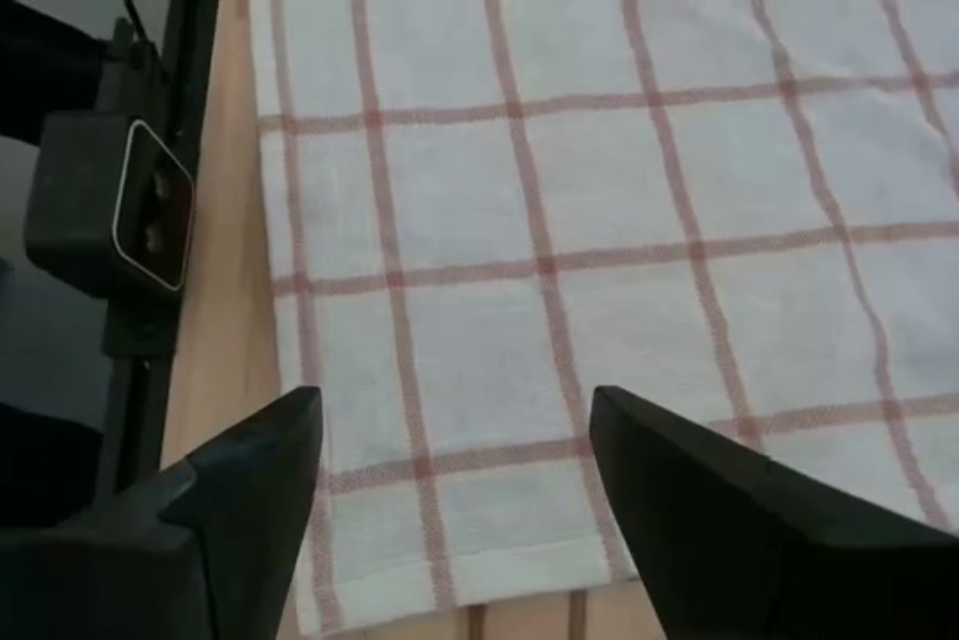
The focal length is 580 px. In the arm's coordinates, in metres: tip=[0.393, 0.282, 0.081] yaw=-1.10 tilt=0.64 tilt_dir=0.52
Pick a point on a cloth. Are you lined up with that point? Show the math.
Cloth: at (629, 194)
Where the gripper would land, going straight down: (451, 444)
Error right in the image ≈ 0.068 m
Error up in the image ≈ 0.091 m
Image right, in the arm's axes = (cos(yaw), sin(yaw)) = (cos(-1.10), sin(-1.10)) = (0.454, -0.891)
Image up, in the arm's axes = (-sin(yaw), cos(yaw)) = (0.891, 0.454)
Move = error right · image right + error up · image up = 0.068 · (0.454, -0.891) + 0.091 · (0.891, 0.454) = (0.112, -0.019) m
Goal = tip + move = (0.393, 0.282) + (0.112, -0.019) = (0.505, 0.263) m
Distance to move = √(0.112² + (-0.019)²) = 0.114 m
Lined up (within 0.02 m)? 0.114 ≥ 0.02, so no
